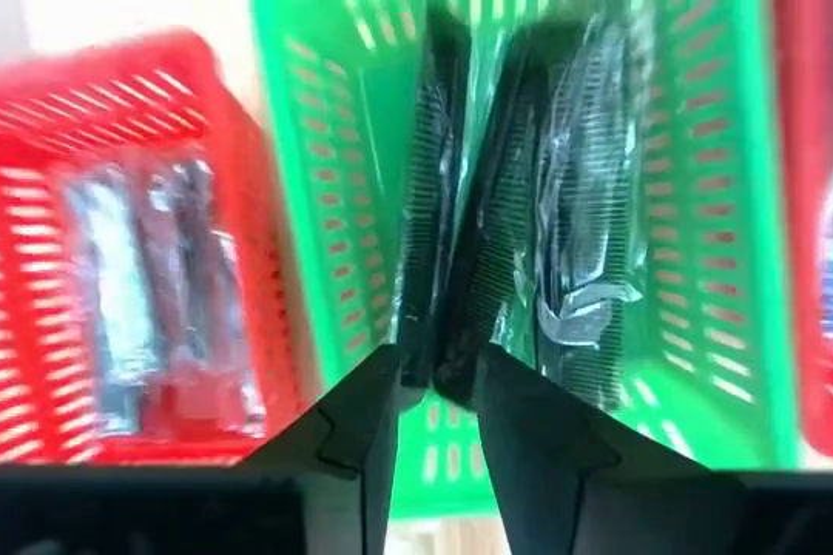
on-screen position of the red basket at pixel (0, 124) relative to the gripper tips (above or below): above
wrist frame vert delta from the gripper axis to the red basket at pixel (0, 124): up: 4.7 cm
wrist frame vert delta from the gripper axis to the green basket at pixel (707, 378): down: 2.0 cm
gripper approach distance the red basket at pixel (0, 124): 7.0 cm
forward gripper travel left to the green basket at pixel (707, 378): 2.7 cm
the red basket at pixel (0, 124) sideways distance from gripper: left: 13.6 cm
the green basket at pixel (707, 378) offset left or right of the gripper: right: 7.9 cm
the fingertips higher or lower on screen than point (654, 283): lower
